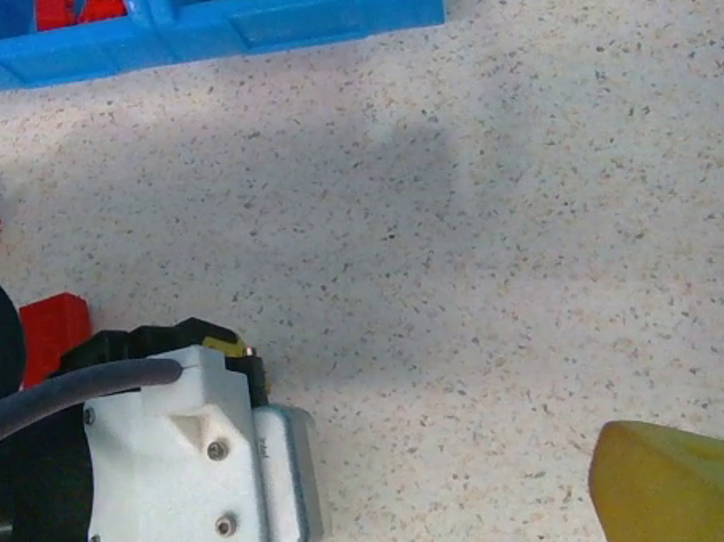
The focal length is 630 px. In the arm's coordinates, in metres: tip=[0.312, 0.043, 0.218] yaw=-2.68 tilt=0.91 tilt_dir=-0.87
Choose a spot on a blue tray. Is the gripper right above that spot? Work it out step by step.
Blue tray: pixel (300, 15)
Going straight down, the gripper lands at: (416, 484)
Gap right in the image ≈ -0.031 m
Gap up in the image ≈ 0.223 m
Image right, in the arm's axes = (cos(yaw), sin(yaw)) = (cos(-2.68), sin(-2.68)) = (-0.895, -0.445)
Image up, in the arm's axes = (-sin(yaw), cos(yaw)) = (0.445, -0.895)
Move = gap right × image right + gap up × image up = -0.031 × (-0.895, -0.445) + 0.223 × (0.445, -0.895) = (0.127, -0.186) m
New position = tip + move = (0.312, 0.043) + (0.127, -0.186) = (0.439, -0.143) m
Length of the move = √(0.127² + (-0.186)²) = 0.225 m
Lined up (within 0.02 m)? 0.225 ≥ 0.02, so no
